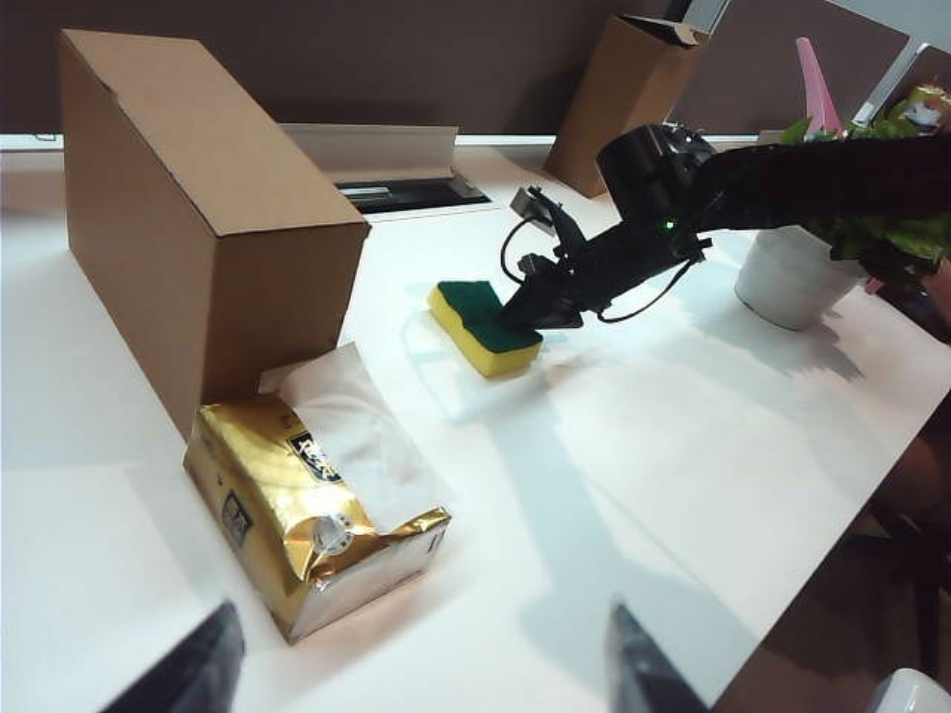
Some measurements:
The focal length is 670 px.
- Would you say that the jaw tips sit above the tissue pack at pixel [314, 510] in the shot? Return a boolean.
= false
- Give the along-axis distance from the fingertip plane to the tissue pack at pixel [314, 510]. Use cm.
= 21.5
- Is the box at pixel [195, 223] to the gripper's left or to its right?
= left
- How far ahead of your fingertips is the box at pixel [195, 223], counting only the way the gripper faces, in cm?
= 27.3
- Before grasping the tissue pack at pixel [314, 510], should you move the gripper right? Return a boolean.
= false
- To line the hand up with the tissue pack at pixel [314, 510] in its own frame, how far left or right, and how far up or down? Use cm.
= left by 8.7, down by 17.0
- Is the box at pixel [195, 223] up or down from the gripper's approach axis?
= down
